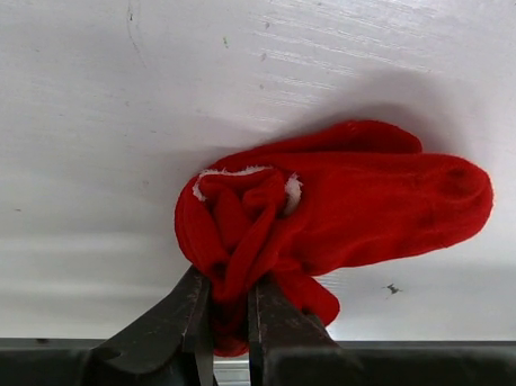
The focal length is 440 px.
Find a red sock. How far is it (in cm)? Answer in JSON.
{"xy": [338, 202], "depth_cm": 14.0}
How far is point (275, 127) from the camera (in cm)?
12.9
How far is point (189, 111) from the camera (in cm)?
12.1
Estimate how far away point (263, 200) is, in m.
0.13
